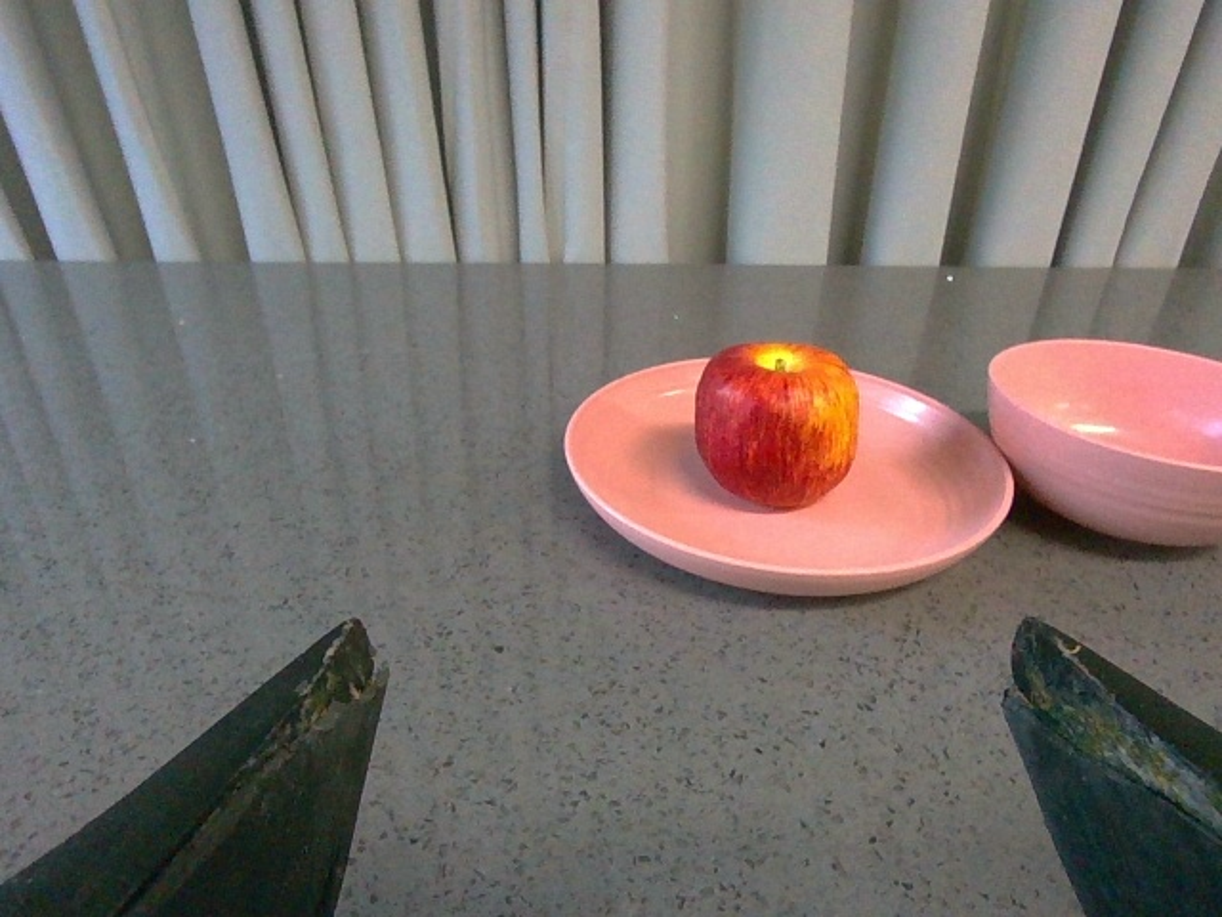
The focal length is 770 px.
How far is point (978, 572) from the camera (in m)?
0.30
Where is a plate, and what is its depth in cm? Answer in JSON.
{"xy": [650, 480], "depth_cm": 35.2}
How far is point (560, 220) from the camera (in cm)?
70.3
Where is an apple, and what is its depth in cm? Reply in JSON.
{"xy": [778, 423], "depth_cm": 29.5}
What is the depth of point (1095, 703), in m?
0.08
